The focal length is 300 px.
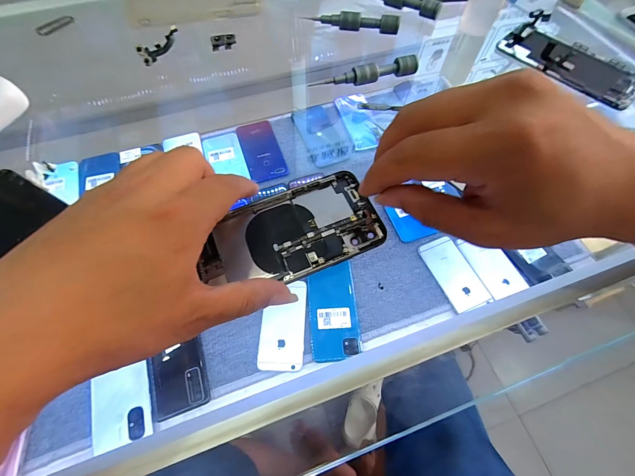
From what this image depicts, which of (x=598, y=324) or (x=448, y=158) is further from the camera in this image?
(x=598, y=324)

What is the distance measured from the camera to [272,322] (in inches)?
17.94

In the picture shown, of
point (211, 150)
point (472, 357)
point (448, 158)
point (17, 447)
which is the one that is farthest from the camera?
point (472, 357)

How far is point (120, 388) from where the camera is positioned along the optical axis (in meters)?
0.41

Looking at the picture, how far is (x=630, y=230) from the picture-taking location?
0.15 metres

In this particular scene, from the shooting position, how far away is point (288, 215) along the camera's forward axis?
23.1cm

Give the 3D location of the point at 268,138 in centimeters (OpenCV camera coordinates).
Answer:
(-10.2, -20.8, 62.3)

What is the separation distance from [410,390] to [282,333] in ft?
0.91

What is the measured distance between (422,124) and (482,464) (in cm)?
53.3

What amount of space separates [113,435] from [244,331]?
0.663 ft

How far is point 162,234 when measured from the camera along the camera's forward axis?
0.14 m

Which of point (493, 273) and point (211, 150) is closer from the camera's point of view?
point (493, 273)

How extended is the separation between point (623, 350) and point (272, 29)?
5.192 ft

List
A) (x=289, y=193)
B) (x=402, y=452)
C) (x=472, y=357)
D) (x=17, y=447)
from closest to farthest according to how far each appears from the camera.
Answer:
1. (x=289, y=193)
2. (x=17, y=447)
3. (x=402, y=452)
4. (x=472, y=357)

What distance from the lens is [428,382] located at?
53.5 cm

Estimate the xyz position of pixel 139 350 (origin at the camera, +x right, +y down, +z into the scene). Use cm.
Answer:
(-8.4, 5.3, 14.1)

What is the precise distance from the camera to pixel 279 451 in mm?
829

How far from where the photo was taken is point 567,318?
1.28 m

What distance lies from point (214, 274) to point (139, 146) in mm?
528

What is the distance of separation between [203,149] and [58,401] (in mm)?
463

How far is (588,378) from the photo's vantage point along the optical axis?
119.9 centimetres

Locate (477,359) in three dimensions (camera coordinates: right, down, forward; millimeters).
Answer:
(552, 421, 1031)

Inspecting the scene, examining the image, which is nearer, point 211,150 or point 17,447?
point 17,447
